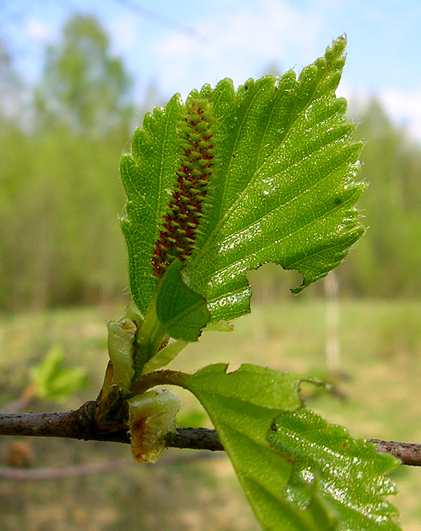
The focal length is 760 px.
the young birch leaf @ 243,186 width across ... 1.9cm.
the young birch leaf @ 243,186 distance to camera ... 6.4cm.
